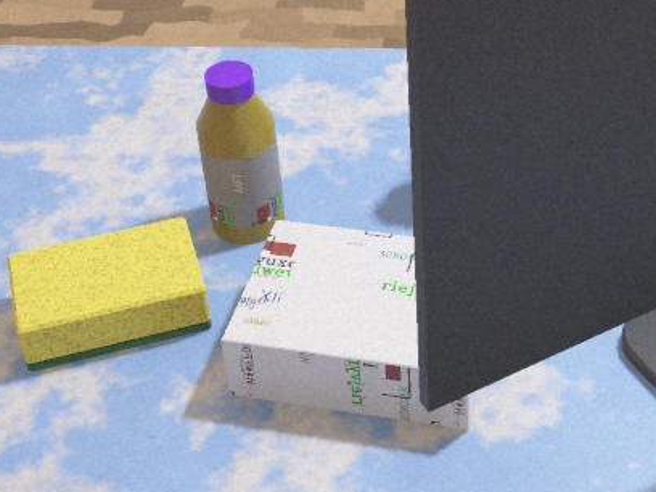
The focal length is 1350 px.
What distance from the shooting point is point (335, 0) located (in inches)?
103.49

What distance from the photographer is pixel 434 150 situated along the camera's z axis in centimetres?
52.0

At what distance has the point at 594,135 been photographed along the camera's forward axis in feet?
1.83

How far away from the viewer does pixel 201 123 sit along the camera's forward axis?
84.8cm

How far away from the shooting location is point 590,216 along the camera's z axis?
589 millimetres

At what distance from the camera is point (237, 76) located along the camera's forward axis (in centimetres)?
83.1

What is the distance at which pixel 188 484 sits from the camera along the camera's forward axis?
748 millimetres

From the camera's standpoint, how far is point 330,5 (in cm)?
261.6

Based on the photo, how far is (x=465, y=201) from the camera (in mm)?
545

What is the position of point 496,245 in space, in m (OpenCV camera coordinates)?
(0.071, 0.000, 0.570)
